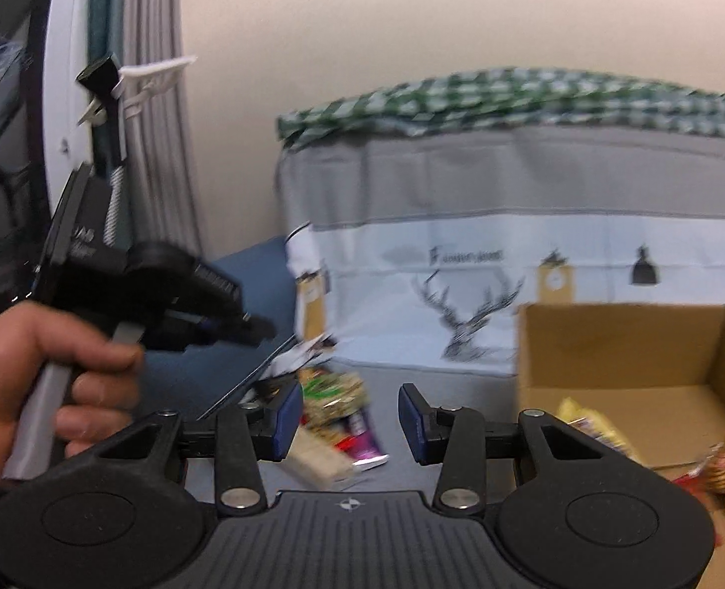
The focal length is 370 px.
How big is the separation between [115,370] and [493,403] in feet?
1.307

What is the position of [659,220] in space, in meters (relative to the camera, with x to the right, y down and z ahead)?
(0.521, -0.131, 0.486)

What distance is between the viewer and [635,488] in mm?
49

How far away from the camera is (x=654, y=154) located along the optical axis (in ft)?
1.597

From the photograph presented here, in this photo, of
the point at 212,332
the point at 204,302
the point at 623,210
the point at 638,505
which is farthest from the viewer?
the point at 623,210

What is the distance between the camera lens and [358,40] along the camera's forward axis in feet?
2.475

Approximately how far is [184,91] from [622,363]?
47.58 inches

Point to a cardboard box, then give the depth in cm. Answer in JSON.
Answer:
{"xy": [624, 348], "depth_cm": 33.6}

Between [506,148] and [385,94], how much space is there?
0.254m

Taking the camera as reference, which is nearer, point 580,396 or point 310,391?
point 580,396

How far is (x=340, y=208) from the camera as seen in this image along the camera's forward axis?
69.0 cm

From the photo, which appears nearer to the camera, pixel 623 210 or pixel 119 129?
pixel 623 210

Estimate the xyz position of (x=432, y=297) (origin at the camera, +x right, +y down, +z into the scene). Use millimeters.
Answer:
(121, 4, 637)

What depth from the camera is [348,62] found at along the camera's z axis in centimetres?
78.0

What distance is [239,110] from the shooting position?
2.933 ft

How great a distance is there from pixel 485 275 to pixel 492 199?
0.134 meters

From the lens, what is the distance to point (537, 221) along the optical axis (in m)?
0.571

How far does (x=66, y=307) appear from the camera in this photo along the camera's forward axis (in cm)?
16.3

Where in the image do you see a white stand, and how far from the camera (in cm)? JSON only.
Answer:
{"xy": [152, 71], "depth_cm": 57.7}
